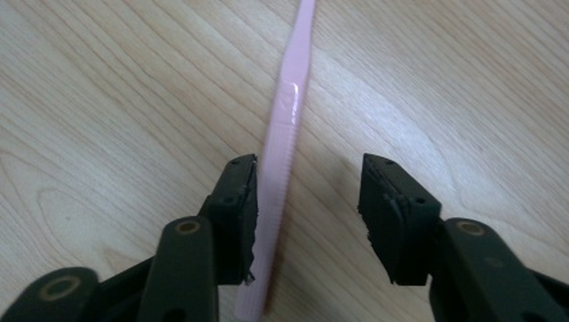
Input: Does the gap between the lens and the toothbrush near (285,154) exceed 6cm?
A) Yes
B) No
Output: A)
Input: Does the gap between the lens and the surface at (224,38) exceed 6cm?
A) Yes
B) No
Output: A)
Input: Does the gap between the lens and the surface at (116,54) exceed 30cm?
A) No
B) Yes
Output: A)
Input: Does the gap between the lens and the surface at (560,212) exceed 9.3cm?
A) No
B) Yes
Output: B)
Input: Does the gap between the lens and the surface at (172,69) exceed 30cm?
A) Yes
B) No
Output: B)
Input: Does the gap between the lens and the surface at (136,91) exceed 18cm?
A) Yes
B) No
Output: B)
